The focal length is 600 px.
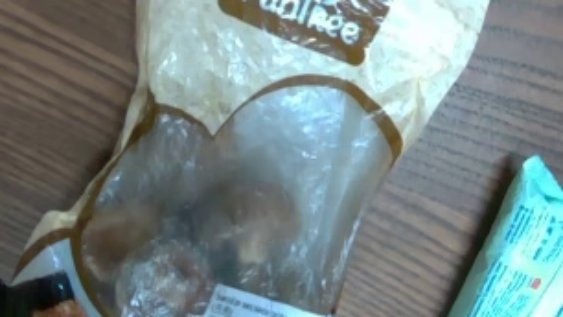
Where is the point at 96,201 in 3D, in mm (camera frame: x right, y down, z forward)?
(-72, 17, 240)

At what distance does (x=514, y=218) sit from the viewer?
258 mm

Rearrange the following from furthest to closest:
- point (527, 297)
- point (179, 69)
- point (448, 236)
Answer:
point (448, 236) > point (527, 297) > point (179, 69)

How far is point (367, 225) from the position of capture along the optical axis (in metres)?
0.279

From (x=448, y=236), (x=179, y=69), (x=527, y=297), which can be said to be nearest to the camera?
(x=179, y=69)

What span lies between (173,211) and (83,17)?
0.098 m

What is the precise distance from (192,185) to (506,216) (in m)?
0.136

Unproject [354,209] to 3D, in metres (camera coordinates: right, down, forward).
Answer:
(0.031, 0.021, 0.257)

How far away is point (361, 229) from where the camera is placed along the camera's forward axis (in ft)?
0.916

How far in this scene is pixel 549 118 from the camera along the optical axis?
27.7cm

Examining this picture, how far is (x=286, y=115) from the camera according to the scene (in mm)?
249

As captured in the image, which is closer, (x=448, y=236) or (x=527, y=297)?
(x=527, y=297)

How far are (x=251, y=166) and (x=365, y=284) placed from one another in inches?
3.31

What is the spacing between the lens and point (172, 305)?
0.234 m

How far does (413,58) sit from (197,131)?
3.90 inches

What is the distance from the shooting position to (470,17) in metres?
0.260

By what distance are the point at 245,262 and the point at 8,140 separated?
0.120m

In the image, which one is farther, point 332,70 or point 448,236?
point 448,236

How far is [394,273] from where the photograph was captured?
282mm

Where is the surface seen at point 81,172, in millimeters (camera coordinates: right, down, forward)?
(-89, 6, 271)

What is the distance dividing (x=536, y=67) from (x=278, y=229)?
143mm

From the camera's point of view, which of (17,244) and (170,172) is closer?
(170,172)

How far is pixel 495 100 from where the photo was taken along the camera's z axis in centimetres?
27.5
